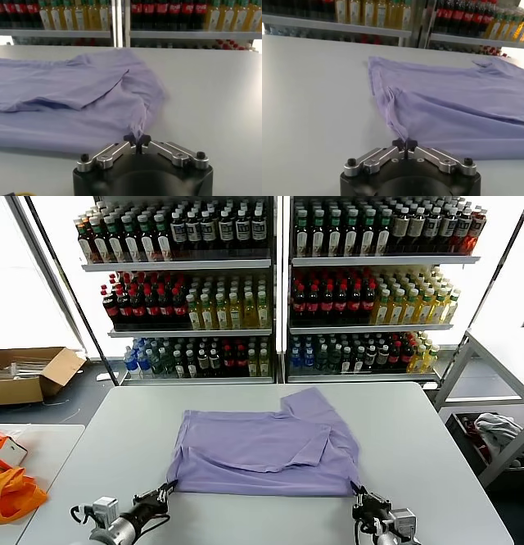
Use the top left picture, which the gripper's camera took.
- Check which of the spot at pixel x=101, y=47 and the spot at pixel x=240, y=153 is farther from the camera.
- I'd go with the spot at pixel x=101, y=47.
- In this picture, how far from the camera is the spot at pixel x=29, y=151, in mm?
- About 234 millimeters from the camera.
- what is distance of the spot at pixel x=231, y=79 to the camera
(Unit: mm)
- Approximately 393 millimeters.
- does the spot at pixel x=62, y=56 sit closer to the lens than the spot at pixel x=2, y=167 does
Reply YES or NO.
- NO
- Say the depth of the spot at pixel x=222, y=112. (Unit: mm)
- Its depth is about 297 millimeters.
